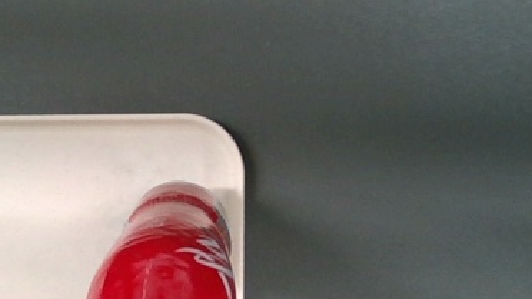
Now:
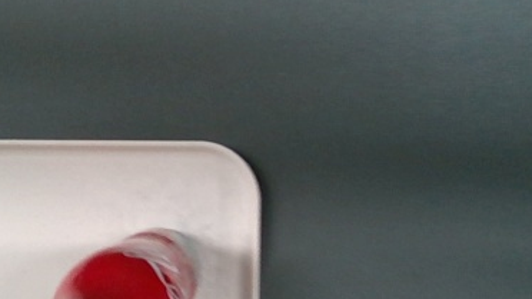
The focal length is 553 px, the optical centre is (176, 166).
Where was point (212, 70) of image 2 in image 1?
[195, 41]
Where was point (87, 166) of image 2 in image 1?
[72, 140]
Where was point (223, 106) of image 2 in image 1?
[207, 77]
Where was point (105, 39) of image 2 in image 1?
[87, 11]
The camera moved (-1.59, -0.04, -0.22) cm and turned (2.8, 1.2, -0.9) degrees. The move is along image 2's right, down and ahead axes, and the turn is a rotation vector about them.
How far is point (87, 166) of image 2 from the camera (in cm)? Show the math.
In image 1: (72, 140)
Lens distortion: small
Without the rotation = (72, 140) rotated by (-2.8, -1.2, 0.9) degrees = (60, 165)
Parallax in x = 60 - 87 = -27 px
Pixels from centre = 60 - 176 = -116 px
Depth = (focal length · move right - pixels from centre · move ahead) / parallax = (553 · (-1.59) - (-116) · (-0.22)) / (-27) = (-879.27 - 25.52) / (-27) = -904.79 / (-27) = 33.5 cm
